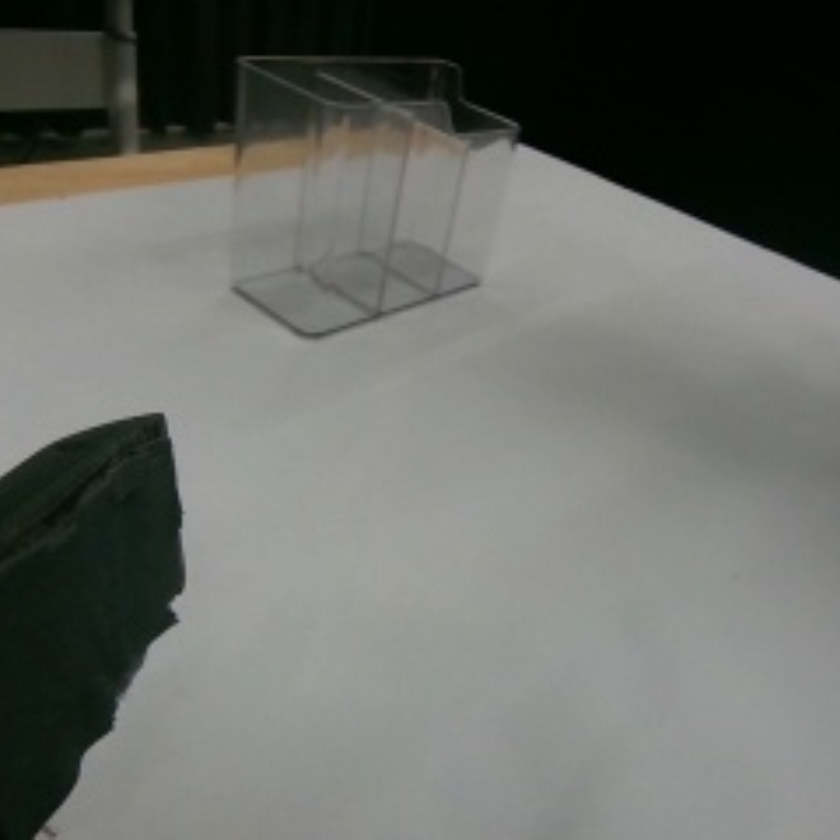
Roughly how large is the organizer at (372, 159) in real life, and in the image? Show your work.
Real span ≈ 12.3 cm
Edges: (371, 315), (378, 59)
Span in the image = √((378 − 371)² + (315 − 59)²) = 256 px
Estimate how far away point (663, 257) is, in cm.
51.9
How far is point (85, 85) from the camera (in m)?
1.617
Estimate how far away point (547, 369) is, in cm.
36.0
